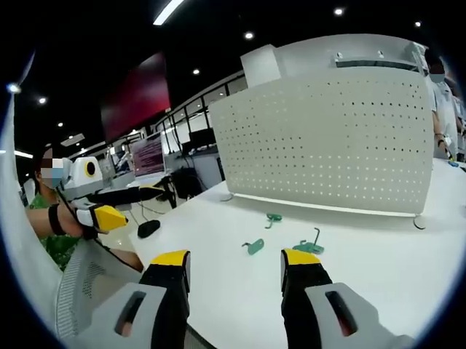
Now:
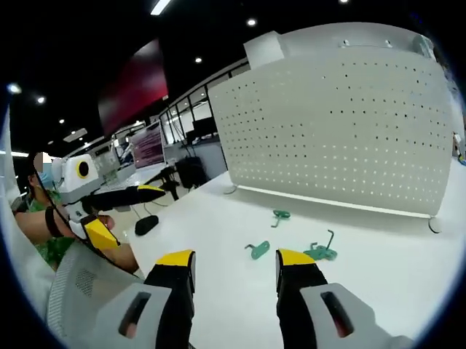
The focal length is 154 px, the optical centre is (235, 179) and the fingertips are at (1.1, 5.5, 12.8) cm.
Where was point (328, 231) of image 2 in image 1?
[314, 229]
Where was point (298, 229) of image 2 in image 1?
[289, 229]
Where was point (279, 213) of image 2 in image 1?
[272, 216]
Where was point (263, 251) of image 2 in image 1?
[258, 248]
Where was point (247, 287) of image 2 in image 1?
[244, 279]
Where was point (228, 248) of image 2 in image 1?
[226, 246]
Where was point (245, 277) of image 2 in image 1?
[242, 271]
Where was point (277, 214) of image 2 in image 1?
[270, 217]
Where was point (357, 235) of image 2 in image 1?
[345, 234]
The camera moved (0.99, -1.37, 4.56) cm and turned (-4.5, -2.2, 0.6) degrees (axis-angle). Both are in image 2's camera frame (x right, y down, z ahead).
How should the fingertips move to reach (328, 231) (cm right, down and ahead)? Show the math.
Match in image 1: (314, 229)
Lens distortion: too large to triangulate
Estimated depth: about 27.0 cm
Right of the camera: about 19.5 cm
Down from the camera: about 10.9 cm
Offset = (right, down, depth) - fingertips = (19.5, 10.9, 27.0) - (1.1, 5.5, 12.8) = (18.4, 5.4, 14.2) cm
Between the fingers? no
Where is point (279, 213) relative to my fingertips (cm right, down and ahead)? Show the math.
Match in image 1: (272, 216)
Lens distortion: too large to triangulate
Estimated depth: about 35.5 cm
Right of the camera: about 10.7 cm
Down from the camera: about 8.1 cm
Offset = (right, down, depth) - fingertips = (10.7, 8.1, 35.5) - (1.1, 5.5, 12.8) = (9.6, 2.6, 22.7) cm
Between the fingers? no
